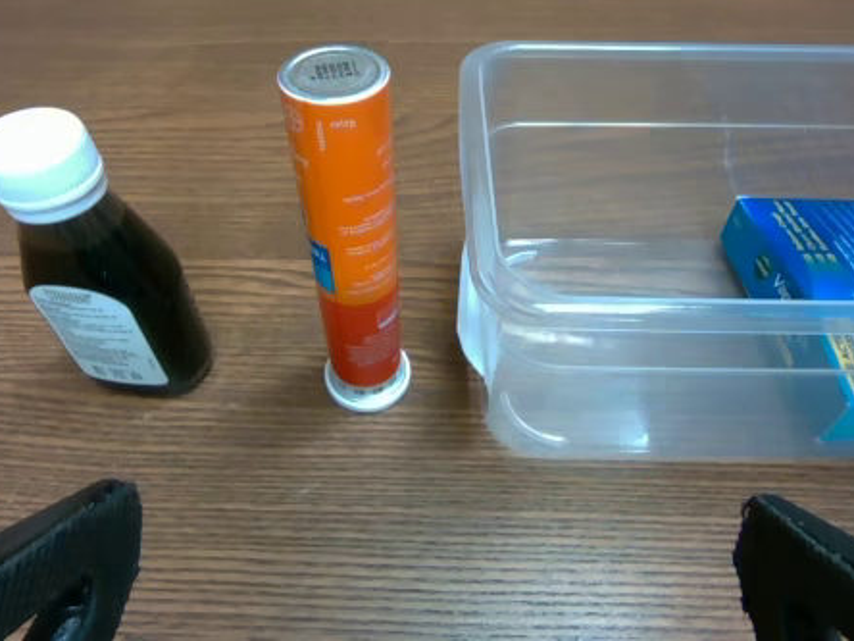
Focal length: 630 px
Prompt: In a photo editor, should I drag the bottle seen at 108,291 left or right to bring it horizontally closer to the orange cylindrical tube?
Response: Right.

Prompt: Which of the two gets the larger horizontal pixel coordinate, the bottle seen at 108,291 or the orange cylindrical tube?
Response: The orange cylindrical tube.

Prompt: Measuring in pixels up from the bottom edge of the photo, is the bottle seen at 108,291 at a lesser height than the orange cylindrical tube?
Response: Yes.

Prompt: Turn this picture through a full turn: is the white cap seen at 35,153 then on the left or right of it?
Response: Left.

